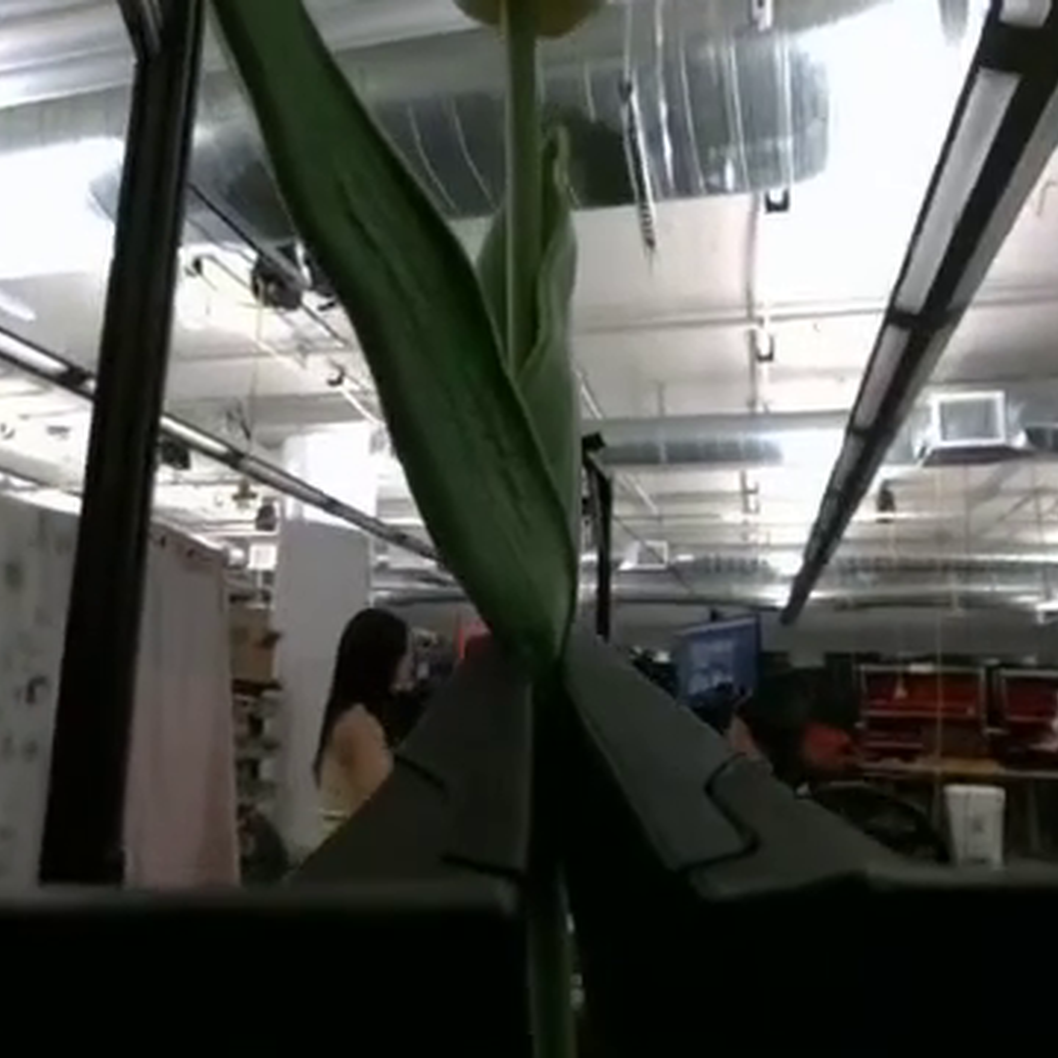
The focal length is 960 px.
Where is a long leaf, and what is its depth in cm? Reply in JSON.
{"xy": [483, 483], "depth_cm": 10.0}
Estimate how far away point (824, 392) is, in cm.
464.8
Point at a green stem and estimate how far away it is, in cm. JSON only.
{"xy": [530, 192], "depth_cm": 10.6}
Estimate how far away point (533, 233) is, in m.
0.105
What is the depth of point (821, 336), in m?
4.156
